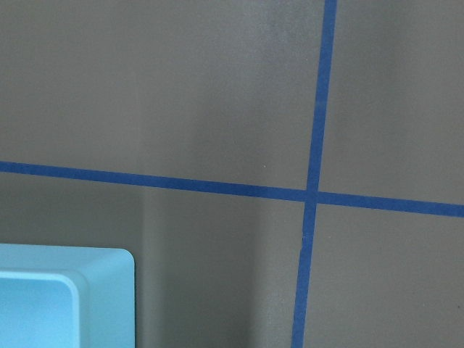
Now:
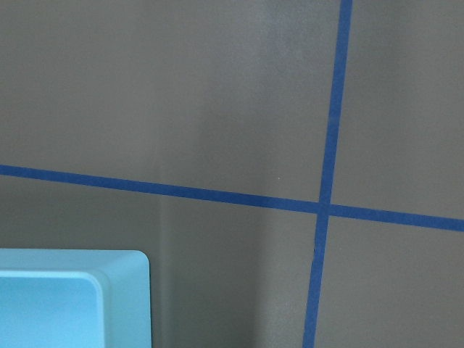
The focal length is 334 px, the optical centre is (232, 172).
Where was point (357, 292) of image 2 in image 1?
[346, 281]
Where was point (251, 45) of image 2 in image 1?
[234, 28]
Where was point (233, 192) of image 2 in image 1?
[218, 181]
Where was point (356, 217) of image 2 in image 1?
[345, 205]
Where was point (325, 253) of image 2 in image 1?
[314, 242]
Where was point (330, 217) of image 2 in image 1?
[318, 204]
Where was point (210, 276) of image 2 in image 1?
[197, 268]
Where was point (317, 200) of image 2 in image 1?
[304, 188]
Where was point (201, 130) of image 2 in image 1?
[185, 118]
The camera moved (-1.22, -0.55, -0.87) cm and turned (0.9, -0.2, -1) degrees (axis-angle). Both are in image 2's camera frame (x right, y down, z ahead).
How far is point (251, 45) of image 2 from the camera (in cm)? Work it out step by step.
Match in image 1: (234, 28)
Lens distortion: small
With the camera's turn undone = (234, 28) rotated by (-0.9, 0.2, 1) degrees = (238, 34)
Parallax in x = 238 - 251 = -13 px
Pixels from centre = 238 - 232 = 6 px
Depth = (focal length × move right - pixels from centre × move ahead) / parallax = (334 × (-1.22) - 6 × (-0.87)) / (-13) = (-407.48 - (-5.22)) / (-13) = -402.26 / (-13) = 30.9 cm
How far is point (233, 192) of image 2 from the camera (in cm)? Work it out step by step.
Match in image 1: (218, 181)
Lens distortion: small
With the camera's turn undone = (218, 181) rotated by (-0.9, 0.2, 1) degrees = (219, 186)
Parallax in x = 219 - 233 = -14 px
Pixels from centre = 219 - 232 = -13 px
Depth = (focal length × move right - pixels from centre × move ahead) / parallax = (334 × (-1.22) - (-13) × (-0.87)) / (-14) = (-407.48 - 11.31) / (-14) = -418.79 / (-14) = 29.9 cm
